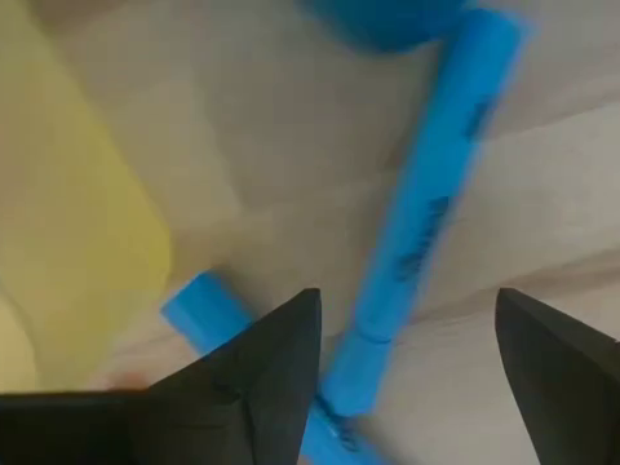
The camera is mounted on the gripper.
The straight-line distance between the gripper tips and the blue marker at (421, 233) is 0.02 meters.
To line up with the yellow bin at (53, 220), the gripper must shift left.
To aim directly at the yellow bin at (53, 220), the end effector must shift, in its own camera frame, up.
